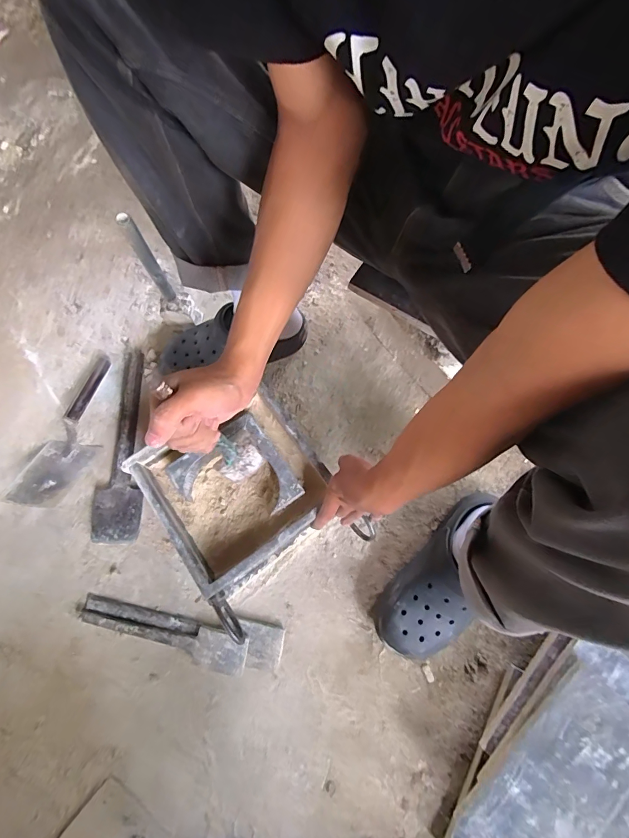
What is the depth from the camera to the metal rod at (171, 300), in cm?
63.5
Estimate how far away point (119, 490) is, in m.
0.68
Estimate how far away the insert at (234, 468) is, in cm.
56.7
